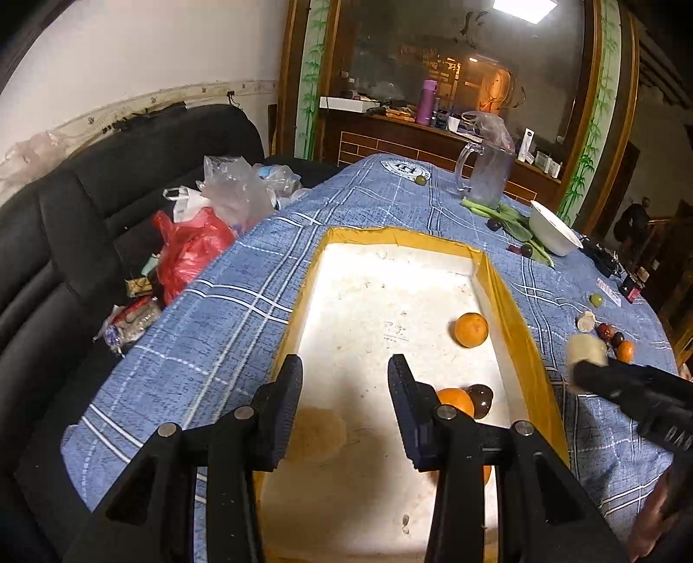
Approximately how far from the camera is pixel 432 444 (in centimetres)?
6.8

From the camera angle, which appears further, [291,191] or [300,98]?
[300,98]

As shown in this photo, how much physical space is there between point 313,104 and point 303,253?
1335mm

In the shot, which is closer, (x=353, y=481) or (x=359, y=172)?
(x=353, y=481)

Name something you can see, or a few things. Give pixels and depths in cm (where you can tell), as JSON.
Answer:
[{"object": "black sofa", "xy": [65, 243]}, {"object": "white bowl", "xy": [555, 228], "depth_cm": 36.4}, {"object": "dark plum", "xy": [481, 399], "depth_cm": 16.5}, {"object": "clear jug", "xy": [490, 173]}]

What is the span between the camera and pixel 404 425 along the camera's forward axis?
84 mm

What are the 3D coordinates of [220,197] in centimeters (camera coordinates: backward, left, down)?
(-58.7, 31.1, -23.5)

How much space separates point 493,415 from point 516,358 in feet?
0.176

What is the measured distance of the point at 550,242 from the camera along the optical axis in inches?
15.55

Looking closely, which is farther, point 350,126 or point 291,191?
point 350,126

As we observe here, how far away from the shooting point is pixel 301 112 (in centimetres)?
124.6

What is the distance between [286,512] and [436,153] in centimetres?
122.9

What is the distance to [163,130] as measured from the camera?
0.644 metres

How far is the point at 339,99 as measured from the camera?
97.7cm

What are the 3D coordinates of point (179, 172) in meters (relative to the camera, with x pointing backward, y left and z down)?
(-0.737, 0.584, -0.421)

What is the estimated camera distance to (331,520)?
112mm

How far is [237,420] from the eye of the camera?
67 millimetres

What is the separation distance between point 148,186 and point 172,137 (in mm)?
215
